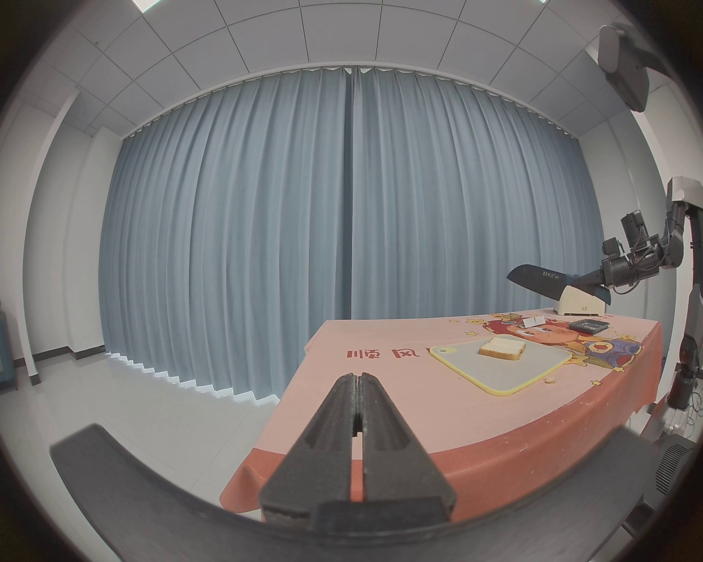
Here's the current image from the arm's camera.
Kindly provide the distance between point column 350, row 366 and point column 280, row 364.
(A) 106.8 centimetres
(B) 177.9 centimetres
A
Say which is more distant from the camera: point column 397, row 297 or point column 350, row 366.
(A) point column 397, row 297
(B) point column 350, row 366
A
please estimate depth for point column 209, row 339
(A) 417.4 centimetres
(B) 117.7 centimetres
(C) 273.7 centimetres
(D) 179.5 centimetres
B
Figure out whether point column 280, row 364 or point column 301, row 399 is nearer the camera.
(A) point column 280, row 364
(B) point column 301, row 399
B
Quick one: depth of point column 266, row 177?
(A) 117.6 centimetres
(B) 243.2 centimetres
A
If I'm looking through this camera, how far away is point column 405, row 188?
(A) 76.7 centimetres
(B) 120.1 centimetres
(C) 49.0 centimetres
B
